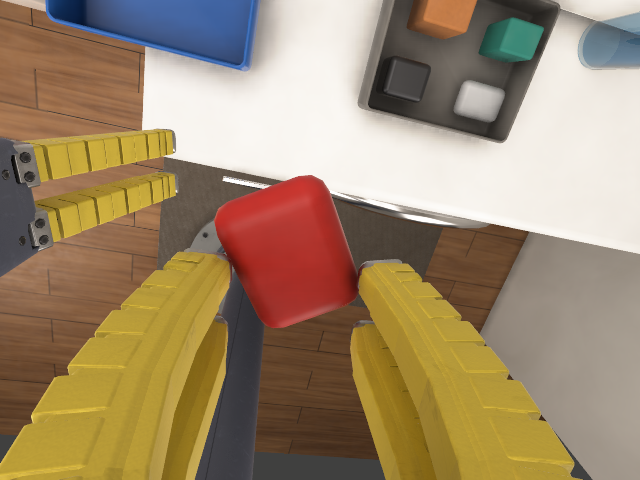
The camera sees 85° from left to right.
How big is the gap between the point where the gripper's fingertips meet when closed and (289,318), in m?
0.005

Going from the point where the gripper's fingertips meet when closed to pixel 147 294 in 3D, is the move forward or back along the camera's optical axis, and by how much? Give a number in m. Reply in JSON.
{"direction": "back", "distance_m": 0.041}

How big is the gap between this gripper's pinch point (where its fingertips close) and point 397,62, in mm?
427

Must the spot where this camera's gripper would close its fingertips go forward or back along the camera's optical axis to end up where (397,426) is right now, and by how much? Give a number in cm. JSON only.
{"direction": "back", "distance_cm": 3.7}

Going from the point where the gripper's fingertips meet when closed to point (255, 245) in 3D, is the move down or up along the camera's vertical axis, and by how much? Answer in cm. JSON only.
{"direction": "up", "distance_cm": 2.6}

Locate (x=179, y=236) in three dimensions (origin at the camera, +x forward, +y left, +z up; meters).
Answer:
(1.468, 0.589, 0.015)

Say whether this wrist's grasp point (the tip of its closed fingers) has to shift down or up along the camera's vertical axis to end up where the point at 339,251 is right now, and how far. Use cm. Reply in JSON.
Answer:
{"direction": "up", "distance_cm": 2.4}

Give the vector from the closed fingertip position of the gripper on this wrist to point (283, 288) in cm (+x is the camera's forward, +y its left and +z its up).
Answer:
(-0.5, 0.4, 0.9)

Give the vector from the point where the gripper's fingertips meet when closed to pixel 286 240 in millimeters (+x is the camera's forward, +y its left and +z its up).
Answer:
(-13, 2, 28)

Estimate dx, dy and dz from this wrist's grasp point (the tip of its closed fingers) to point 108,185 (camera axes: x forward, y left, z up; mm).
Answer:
(69, 118, 61)

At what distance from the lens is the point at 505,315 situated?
1.683 metres

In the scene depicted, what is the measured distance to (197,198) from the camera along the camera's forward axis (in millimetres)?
1412

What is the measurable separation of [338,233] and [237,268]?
0.042 metres

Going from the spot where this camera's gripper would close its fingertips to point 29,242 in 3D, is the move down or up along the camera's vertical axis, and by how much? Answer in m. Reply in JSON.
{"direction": "up", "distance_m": 0.027}

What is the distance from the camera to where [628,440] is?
108.2cm

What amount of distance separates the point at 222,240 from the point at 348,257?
0.050 metres

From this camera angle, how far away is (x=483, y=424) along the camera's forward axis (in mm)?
73

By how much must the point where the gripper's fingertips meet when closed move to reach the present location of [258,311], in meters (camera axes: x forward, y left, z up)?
(0.002, 0.015, -0.001)

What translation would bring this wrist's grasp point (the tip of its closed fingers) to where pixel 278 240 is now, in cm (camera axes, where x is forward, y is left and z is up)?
(-1.3, 0.5, 2.8)

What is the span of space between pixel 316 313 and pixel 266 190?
0.055 meters
